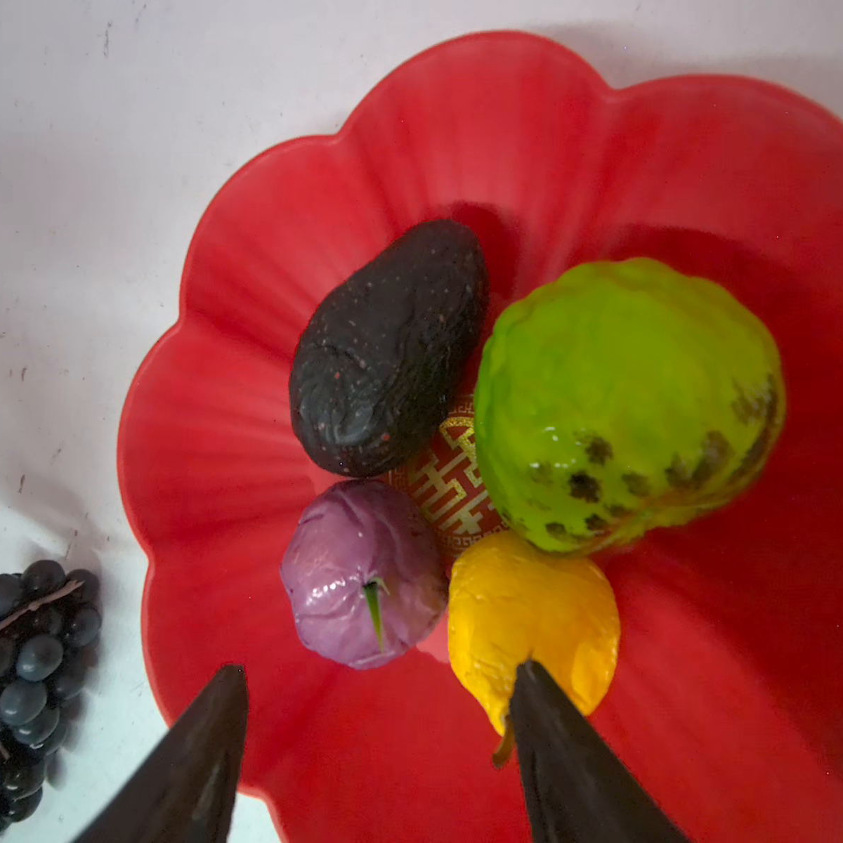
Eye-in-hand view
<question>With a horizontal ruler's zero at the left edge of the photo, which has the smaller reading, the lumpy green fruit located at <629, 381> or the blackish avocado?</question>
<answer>The blackish avocado.</answer>
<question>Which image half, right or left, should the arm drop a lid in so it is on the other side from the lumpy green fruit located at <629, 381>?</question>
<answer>Left.</answer>
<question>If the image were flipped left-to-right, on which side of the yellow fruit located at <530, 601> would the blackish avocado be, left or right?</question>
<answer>Right.</answer>
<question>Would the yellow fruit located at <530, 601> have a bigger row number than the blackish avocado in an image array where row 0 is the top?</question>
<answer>Yes.</answer>
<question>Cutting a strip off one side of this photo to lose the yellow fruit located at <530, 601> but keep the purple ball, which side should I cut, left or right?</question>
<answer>Right.</answer>
